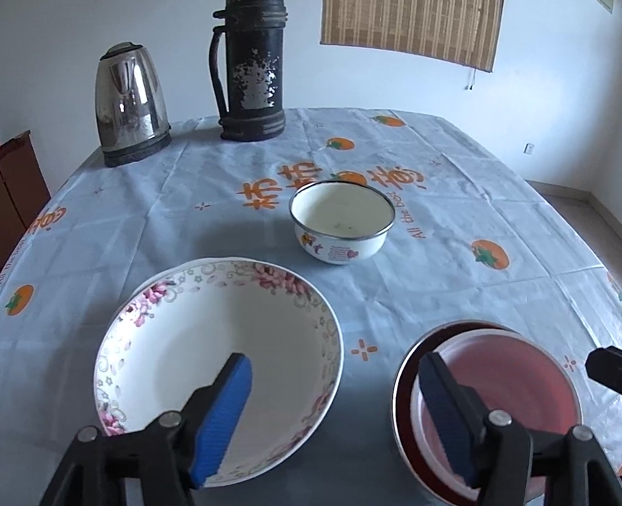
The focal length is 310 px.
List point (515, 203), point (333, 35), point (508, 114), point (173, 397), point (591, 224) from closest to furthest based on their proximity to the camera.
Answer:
1. point (173, 397)
2. point (515, 203)
3. point (333, 35)
4. point (508, 114)
5. point (591, 224)

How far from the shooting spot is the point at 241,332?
231mm

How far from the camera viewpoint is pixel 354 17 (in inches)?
55.25

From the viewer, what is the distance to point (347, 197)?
0.344m

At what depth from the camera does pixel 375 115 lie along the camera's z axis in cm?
72.6

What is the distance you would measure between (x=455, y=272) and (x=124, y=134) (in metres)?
0.621

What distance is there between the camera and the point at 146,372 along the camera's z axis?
0.193 meters

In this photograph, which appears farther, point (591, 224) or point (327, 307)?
point (591, 224)

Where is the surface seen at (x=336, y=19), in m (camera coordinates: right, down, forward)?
(0.120, -1.383, 1.409)

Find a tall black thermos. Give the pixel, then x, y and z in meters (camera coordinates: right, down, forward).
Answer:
(253, 62), at (-0.107, -0.339, 0.461)

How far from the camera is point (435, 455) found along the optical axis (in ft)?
0.417

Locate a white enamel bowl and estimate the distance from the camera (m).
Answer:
[342, 217], 0.354 m

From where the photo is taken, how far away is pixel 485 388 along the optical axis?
177 millimetres

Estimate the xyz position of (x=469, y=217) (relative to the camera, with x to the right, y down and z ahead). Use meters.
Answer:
(0.221, -0.053, 0.387)

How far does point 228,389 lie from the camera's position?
0.291 feet

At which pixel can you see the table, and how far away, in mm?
(442, 297), 278 mm

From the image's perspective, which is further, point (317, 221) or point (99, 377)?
point (317, 221)

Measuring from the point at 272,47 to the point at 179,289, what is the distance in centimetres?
45.8

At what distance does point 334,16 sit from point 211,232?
68.47 inches

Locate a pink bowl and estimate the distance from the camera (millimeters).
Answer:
(517, 388), 163 millimeters

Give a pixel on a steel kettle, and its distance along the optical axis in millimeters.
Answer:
(130,102), 471 millimeters

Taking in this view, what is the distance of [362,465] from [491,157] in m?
0.669
